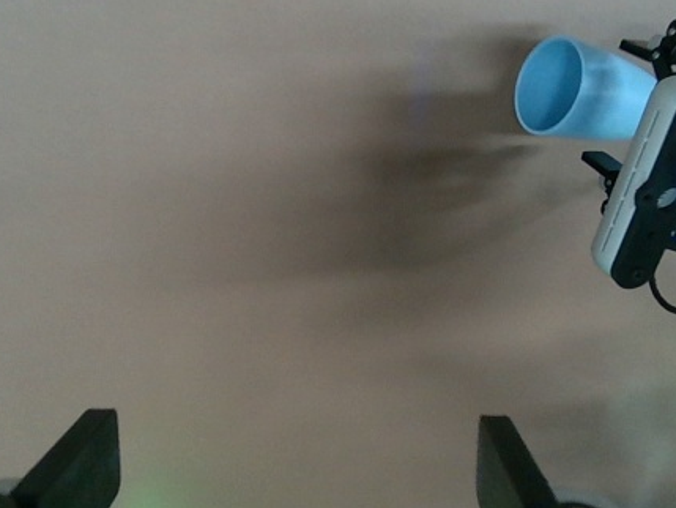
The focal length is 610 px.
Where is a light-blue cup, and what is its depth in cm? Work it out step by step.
Position in the image: (575, 89)
Edges: (566, 135), (598, 48)
Size in pixels = √((598 - 566)² + (135 - 48)²) = 93 px
Actual size ≈ 6.9 cm
Distance = focal length · actual size / size in pixels = 610 · 6.9 / 93 = 45.3 cm
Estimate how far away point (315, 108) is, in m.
0.490
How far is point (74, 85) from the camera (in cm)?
43.9
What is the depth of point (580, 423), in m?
0.711
